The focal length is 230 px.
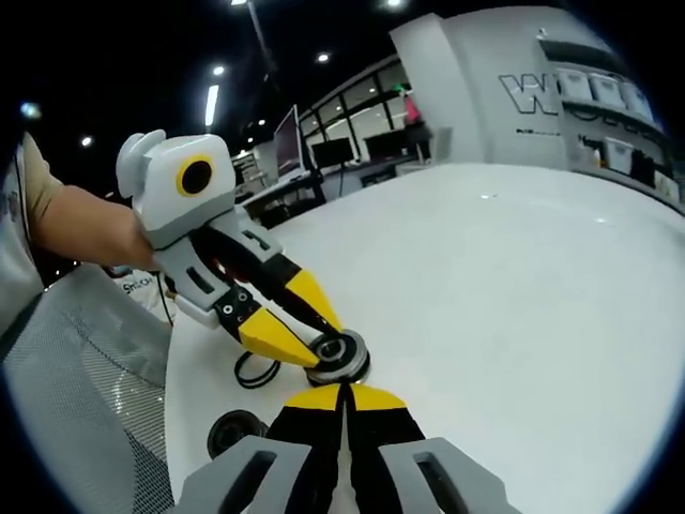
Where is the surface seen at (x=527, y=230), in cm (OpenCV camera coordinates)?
(23.5, -5.2, 22.1)

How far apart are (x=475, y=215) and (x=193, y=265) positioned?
0.36 m

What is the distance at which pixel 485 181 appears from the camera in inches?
19.22

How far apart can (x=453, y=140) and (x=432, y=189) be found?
180.1 cm

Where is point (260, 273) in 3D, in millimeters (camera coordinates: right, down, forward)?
(-57, 2, 145)

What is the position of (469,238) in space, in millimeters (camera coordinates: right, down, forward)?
(151, -40, 246)

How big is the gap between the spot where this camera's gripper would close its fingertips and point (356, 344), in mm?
19

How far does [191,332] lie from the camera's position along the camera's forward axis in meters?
0.23

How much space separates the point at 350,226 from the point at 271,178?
14.243 ft

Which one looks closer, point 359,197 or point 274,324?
point 274,324

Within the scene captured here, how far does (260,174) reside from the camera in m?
3.99

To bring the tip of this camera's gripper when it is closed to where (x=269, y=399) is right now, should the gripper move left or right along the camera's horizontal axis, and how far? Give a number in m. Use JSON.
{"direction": "left", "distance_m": 0.056}

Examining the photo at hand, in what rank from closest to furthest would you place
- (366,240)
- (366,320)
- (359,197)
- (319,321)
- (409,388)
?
(409,388), (319,321), (366,320), (366,240), (359,197)

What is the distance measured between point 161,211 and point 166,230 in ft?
0.05

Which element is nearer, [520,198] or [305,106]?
[520,198]

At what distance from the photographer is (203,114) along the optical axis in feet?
7.49

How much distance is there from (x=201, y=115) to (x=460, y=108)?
3.45m

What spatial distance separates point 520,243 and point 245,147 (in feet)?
16.50

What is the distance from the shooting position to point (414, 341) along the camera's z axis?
5.67 inches

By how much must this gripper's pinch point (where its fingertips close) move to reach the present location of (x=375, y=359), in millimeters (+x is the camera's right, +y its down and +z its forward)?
(15, -3, 15)

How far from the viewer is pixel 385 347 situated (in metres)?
0.15

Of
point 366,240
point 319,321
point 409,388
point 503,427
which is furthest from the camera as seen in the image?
point 366,240

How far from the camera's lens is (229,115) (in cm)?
274.0

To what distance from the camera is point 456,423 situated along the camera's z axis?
0.09 metres

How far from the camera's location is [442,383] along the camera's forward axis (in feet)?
0.36

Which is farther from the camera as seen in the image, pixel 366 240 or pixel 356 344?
pixel 366 240

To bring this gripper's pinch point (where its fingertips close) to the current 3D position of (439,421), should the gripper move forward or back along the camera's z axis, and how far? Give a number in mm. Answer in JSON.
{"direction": "back", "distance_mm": 36}
